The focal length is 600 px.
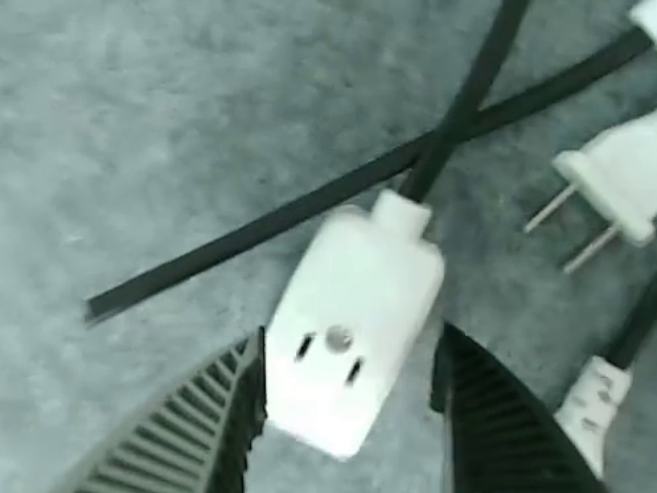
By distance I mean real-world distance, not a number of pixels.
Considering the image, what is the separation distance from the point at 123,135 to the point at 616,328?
5.57 inches

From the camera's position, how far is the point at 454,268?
0.161 meters

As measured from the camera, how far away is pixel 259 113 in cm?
16.1

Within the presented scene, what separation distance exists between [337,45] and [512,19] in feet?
0.143

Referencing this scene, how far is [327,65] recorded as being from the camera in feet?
0.518

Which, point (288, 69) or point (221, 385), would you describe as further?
point (288, 69)

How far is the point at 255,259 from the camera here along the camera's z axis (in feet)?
0.539

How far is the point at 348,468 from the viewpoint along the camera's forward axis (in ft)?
0.542

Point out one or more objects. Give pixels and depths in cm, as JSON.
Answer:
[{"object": "white two-prong plug", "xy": [636, 173], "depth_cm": 14.6}, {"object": "white rectangular plastic outlet socket", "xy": [360, 292], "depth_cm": 14.1}]

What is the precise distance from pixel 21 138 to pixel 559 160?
14.3cm

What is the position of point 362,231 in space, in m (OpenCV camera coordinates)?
(0.008, -0.003, 0.141)

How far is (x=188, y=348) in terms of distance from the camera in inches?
6.72

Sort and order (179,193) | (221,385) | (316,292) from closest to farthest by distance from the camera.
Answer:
(221,385), (316,292), (179,193)

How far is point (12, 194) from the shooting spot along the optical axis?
168mm

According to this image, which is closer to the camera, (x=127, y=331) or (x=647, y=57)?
(x=647, y=57)

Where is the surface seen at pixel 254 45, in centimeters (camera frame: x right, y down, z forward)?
(-1.9, -5.3, 15.8)

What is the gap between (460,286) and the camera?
161mm

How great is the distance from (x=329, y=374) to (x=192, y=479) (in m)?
0.061
